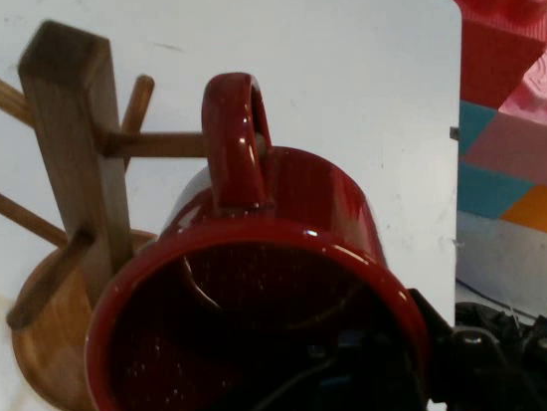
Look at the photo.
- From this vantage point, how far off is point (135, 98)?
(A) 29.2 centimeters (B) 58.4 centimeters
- A
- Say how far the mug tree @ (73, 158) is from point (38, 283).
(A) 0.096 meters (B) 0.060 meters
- B
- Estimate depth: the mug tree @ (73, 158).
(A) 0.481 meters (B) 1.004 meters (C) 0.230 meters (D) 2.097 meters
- C
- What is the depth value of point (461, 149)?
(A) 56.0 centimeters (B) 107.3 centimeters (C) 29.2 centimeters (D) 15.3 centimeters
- B
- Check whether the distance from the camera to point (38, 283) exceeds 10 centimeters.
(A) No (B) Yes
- B
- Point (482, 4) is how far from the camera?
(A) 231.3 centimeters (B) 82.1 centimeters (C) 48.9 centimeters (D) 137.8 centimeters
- B
